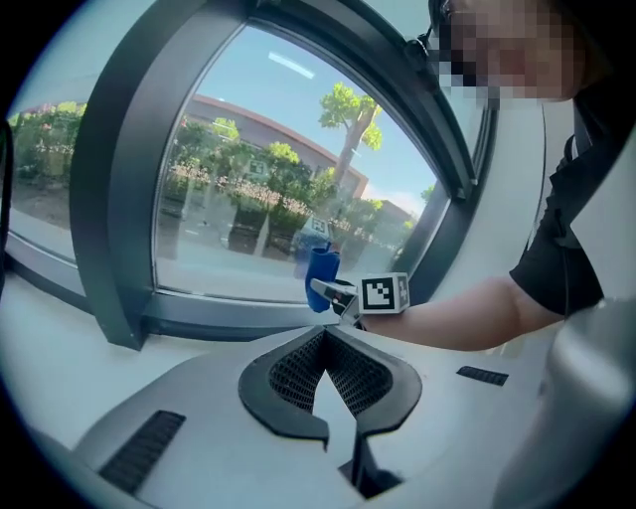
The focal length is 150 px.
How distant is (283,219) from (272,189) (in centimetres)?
7.2

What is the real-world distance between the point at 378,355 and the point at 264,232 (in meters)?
0.328

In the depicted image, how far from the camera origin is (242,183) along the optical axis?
0.262 metres

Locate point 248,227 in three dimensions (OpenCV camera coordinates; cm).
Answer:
(-16.3, -5.7, 31.0)

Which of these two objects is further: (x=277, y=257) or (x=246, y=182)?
(x=277, y=257)

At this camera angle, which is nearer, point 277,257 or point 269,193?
point 269,193

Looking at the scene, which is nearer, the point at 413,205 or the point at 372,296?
the point at 372,296

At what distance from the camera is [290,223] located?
35.0 centimetres

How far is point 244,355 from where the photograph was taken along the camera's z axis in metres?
0.063

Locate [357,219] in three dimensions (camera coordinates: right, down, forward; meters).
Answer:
(0.101, -0.099, 0.428)

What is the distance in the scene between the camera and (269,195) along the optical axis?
0.980ft

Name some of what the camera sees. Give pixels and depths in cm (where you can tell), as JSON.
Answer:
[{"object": "thick dark post", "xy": [119, 198]}, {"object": "cloth", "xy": [322, 275], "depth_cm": 33.4}]

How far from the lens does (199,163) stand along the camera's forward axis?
0.204 meters

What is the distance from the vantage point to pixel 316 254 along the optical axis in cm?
33.2

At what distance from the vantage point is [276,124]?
0.766 ft

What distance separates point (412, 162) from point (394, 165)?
0.304 feet

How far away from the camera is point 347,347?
8.0 centimetres

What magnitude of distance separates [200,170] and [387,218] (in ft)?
1.694
